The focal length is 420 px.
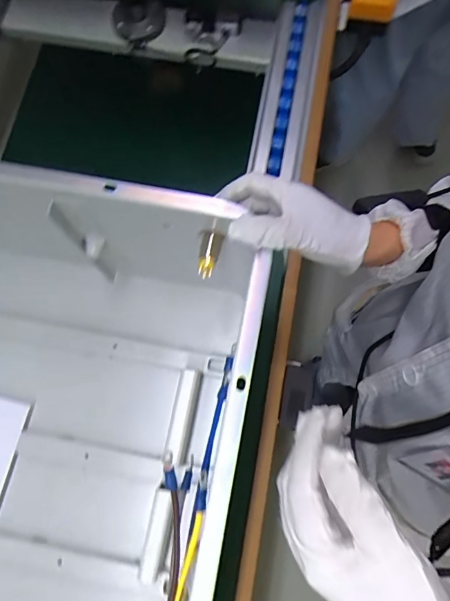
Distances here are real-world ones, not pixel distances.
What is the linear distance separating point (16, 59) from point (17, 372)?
0.665 meters

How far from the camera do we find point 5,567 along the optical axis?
448 mm

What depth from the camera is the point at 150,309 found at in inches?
20.47

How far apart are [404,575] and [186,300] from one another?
1.215ft

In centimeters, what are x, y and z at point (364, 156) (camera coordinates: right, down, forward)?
(45.8, -47.4, 137.5)

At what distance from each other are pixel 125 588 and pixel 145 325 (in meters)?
0.287

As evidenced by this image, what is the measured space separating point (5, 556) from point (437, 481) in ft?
1.470

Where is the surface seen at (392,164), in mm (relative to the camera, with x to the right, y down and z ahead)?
(577, -470, 1441)

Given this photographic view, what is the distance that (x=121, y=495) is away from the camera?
1.561 feet

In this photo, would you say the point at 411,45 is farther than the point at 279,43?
Yes

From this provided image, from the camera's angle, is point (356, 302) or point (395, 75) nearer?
point (356, 302)

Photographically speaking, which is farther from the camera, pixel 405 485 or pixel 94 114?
pixel 94 114

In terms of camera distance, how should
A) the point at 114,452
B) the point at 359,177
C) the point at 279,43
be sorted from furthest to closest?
the point at 359,177 > the point at 279,43 > the point at 114,452

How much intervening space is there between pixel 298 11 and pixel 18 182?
24.71 inches

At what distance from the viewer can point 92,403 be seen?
0.489m

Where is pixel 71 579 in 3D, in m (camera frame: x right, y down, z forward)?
(-0.166, 0.301, 0.451)

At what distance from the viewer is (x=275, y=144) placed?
655mm

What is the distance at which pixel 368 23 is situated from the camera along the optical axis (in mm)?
717

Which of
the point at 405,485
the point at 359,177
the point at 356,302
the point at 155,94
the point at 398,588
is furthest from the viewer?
the point at 359,177

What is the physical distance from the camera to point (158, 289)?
0.530m

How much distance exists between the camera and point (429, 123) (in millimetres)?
1348

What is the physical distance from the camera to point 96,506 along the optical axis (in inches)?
18.56

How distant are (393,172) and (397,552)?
1.460 metres
